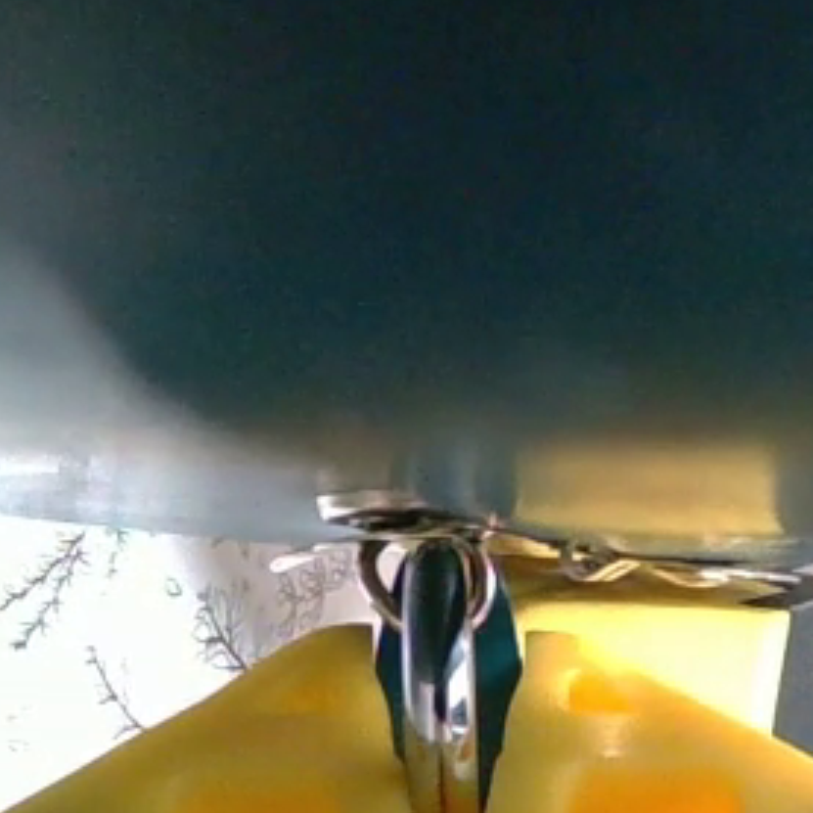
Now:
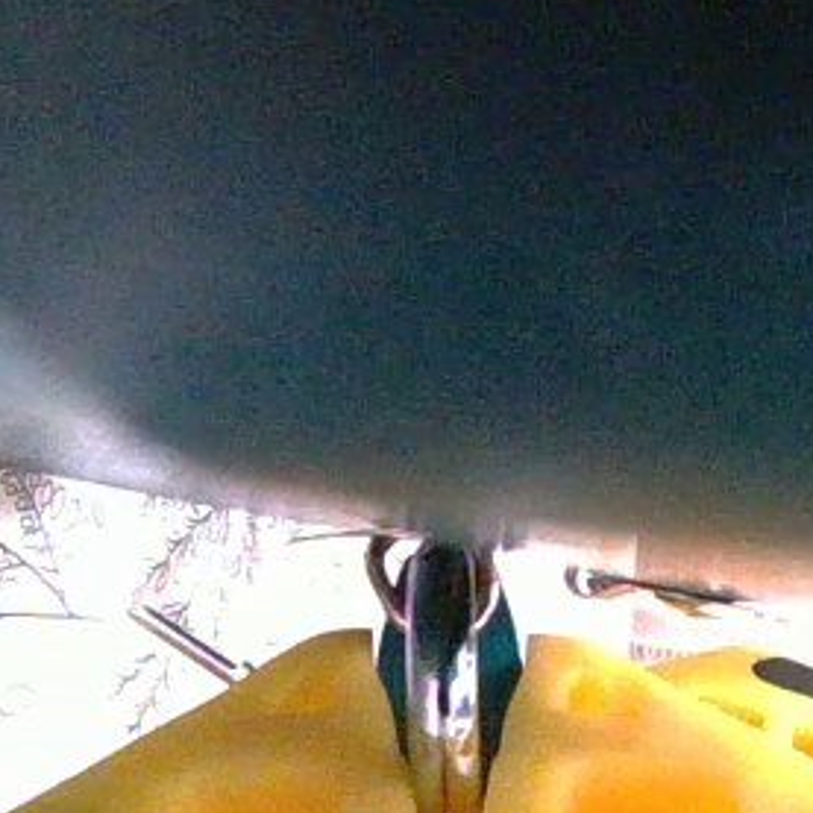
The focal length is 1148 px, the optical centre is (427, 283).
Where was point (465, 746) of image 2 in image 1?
moved
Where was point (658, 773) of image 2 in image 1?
moved
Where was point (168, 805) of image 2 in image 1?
on the gripper
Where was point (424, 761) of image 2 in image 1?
moved
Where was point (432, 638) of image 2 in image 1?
on the gripper
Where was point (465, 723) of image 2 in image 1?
moved
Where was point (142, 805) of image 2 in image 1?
on the gripper
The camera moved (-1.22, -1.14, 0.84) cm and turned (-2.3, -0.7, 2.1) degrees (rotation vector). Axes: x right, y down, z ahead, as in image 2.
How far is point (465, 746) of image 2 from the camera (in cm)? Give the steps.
Match in image 1: it moved, so can't triangulate
Depth by eye ≈ 7.8 cm
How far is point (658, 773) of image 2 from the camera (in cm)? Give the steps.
Match in image 1: it moved, so can't triangulate
Depth by eye ≈ 7.1 cm
